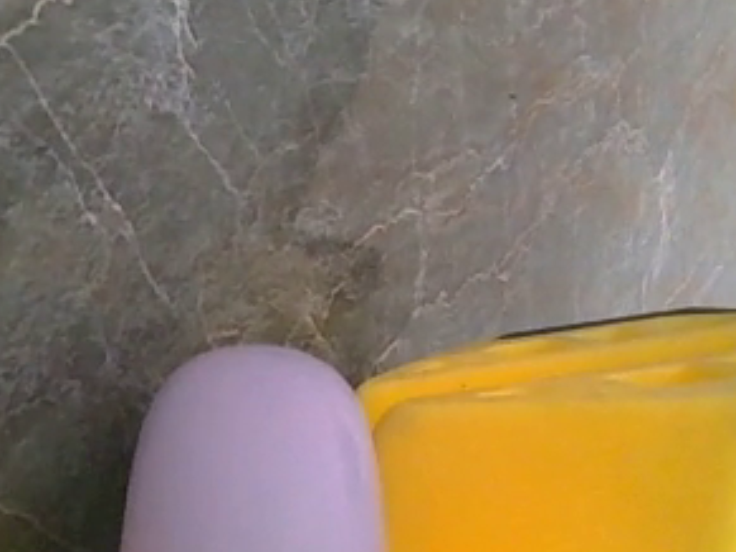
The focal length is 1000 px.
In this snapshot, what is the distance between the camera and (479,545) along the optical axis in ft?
0.305

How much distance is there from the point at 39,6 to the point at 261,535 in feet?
0.155

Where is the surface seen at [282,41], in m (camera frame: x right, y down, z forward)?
(-0.010, -0.026, 0.110)

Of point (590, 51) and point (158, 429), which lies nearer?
point (158, 429)

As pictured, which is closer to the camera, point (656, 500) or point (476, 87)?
point (656, 500)

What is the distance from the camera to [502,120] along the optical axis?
0.163 m

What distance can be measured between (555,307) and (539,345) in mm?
65

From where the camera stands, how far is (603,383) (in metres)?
0.099

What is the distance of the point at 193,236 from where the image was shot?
0.102 m

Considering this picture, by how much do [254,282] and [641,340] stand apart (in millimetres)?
48

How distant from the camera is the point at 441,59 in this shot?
14.2 cm

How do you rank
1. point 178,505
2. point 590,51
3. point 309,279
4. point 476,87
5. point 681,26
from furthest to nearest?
point 681,26 > point 590,51 > point 476,87 > point 309,279 > point 178,505

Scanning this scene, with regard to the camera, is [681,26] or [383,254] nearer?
[383,254]

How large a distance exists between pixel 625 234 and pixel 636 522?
14.6 cm

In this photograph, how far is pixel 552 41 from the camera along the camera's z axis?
0.175 meters

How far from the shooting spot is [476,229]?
0.528 feet

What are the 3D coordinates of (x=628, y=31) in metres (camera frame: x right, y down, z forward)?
(0.052, -0.049, 0.207)

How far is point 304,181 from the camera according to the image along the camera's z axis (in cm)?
11.8

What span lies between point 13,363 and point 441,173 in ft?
0.258

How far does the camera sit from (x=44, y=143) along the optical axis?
84 mm

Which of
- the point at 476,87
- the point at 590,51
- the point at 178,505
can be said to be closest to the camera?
the point at 178,505

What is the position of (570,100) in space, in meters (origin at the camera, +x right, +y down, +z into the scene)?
(0.036, -0.032, 0.186)
